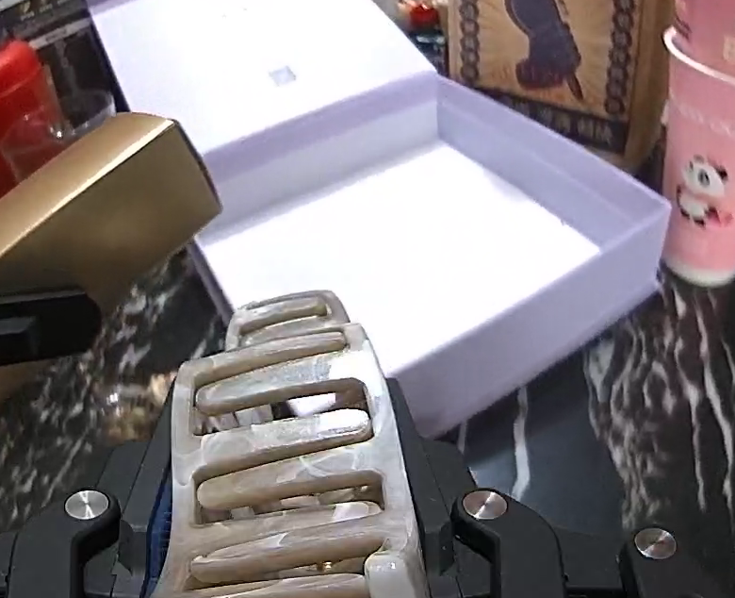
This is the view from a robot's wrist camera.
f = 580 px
Quick one: depth of pixel (538,558) (metres)?

0.071 m

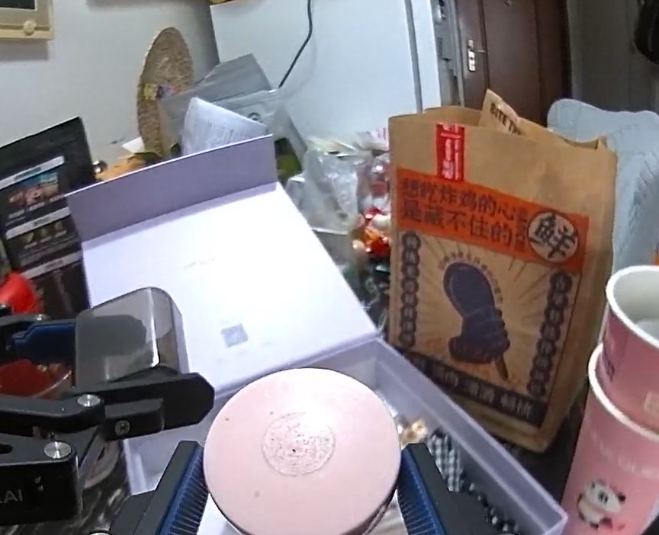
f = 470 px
Quick one: depth of pixel (599,152) (metres)?

0.226 m

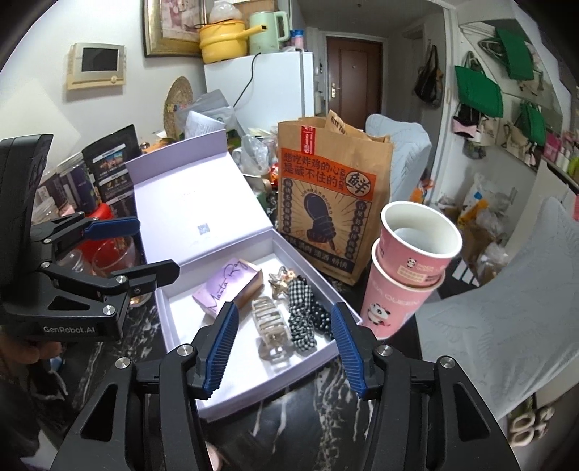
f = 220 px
Quick one: depth of pixel (452,354) (metres)?

0.450 m

